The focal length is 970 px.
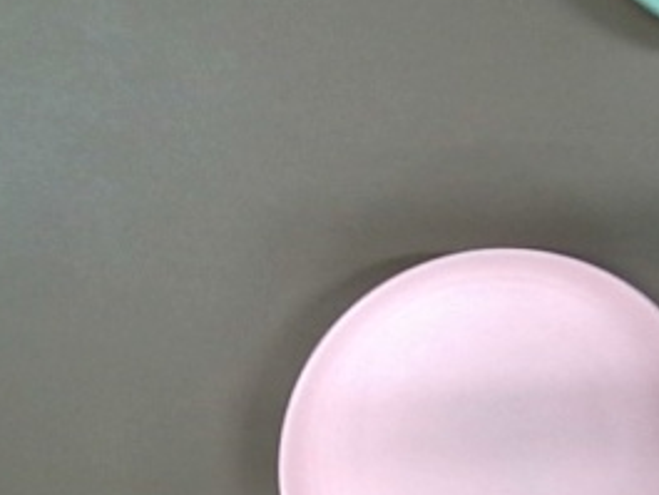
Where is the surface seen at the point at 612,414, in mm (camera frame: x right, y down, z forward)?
(133, 78, 438)

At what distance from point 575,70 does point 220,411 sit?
223mm

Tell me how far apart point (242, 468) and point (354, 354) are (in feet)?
0.249

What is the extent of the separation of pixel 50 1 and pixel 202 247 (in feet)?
0.396

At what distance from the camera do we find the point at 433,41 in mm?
432

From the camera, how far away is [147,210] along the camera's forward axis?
43.5 centimetres

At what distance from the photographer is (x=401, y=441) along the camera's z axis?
43.9 centimetres

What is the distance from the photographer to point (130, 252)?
0.437m

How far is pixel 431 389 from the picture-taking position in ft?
1.437

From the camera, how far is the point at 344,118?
0.434 meters

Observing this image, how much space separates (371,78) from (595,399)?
179 mm

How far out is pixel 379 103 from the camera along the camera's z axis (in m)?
0.433

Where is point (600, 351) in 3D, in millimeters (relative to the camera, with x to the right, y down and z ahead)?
(125, 48, 434)

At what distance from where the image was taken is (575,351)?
0.436 metres

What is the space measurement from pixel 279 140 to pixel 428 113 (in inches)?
2.65

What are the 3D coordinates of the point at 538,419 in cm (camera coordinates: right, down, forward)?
(9.8, 8.0, 44.0)

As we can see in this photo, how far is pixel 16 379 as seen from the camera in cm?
44.0

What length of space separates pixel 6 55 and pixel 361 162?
15.7 centimetres
